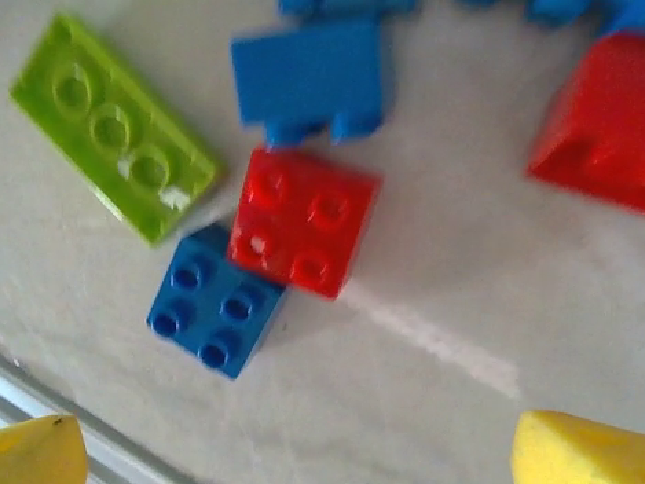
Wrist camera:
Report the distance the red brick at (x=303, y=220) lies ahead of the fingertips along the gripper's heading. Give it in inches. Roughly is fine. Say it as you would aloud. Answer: Two inches
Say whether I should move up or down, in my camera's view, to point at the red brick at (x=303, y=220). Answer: Up
